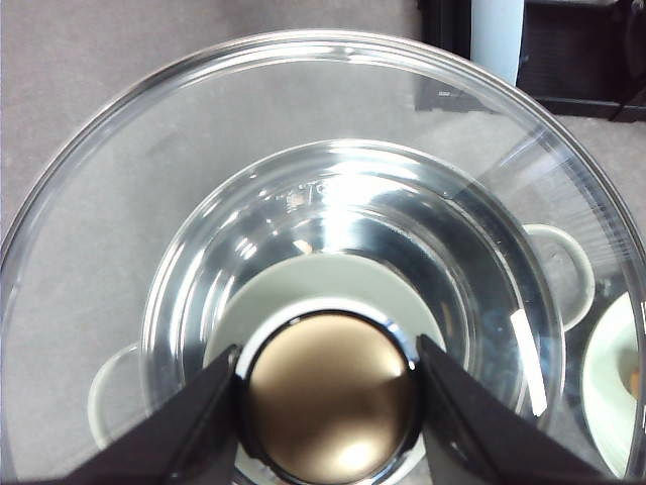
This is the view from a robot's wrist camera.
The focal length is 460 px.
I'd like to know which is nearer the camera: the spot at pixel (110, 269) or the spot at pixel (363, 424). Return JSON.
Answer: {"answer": "spot at pixel (363, 424)"}
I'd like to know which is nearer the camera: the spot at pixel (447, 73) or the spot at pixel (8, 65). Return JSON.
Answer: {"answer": "spot at pixel (447, 73)"}
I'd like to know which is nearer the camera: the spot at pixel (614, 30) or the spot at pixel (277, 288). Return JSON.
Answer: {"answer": "spot at pixel (277, 288)"}
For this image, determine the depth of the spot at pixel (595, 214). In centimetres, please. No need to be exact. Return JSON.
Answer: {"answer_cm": 18}
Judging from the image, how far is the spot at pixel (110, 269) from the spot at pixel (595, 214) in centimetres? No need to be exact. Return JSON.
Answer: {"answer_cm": 37}
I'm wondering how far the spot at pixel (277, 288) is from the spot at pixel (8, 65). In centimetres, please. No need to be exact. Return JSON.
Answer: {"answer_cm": 45}
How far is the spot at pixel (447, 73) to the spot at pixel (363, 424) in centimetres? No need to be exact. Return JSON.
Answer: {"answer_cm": 14}
